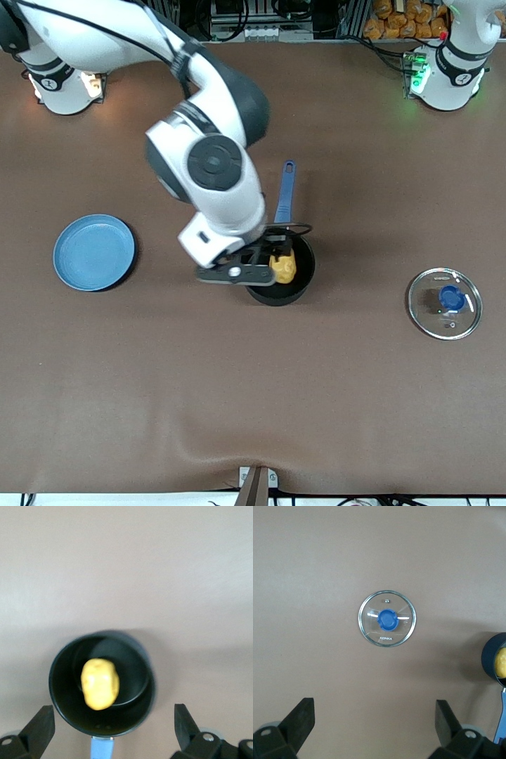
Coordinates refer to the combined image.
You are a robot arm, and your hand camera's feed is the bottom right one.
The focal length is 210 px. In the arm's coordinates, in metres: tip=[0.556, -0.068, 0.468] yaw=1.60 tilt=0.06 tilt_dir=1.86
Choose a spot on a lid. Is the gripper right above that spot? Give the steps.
Lid: at (388, 618)
Where the gripper would land: (376, 643)
Gap right in the picture ≈ 0.033 m
Gap up in the picture ≈ 0.074 m
Picture right, in the arm's axes = (cos(yaw), sin(yaw)) = (cos(1.60), sin(1.60)) = (-0.029, 1.000)
Picture up, in the arm's axes = (-sin(yaw), cos(yaw)) = (-1.000, -0.029)
Move = gap right × picture right + gap up × picture up = 0.033 × (-0.029, 1.000) + 0.074 × (-1.000, -0.029) = (-0.075, 0.031) m
Goal = tip + move = (0.556, -0.068) + (-0.075, 0.031) = (0.481, -0.037) m
Distance to move = √((-0.075)² + 0.031²) = 0.081 m
Lined up (within 0.02 m)? 0.081 ≥ 0.02, so no
